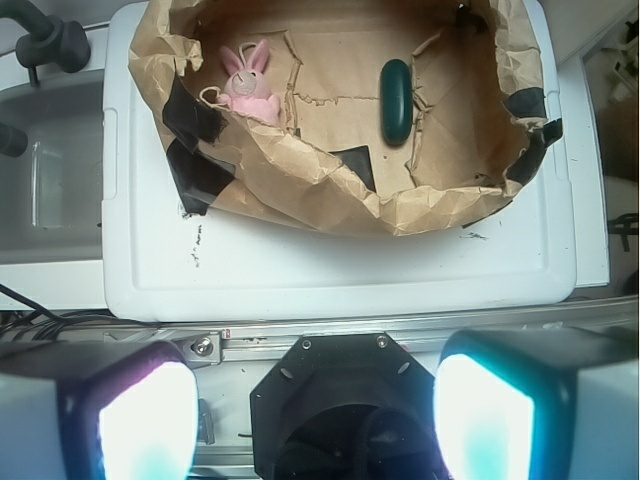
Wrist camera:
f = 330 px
Input: Give a pixel on the pickle, and its distance along the optical axis in millimeters.
Output: <396, 100>, 265 mm
Input: Work out how far pixel <496, 309> is from the camera's viewpoint.
Output: It's roughly 272 mm from the lens.
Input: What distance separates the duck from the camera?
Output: I can't spot any duck.
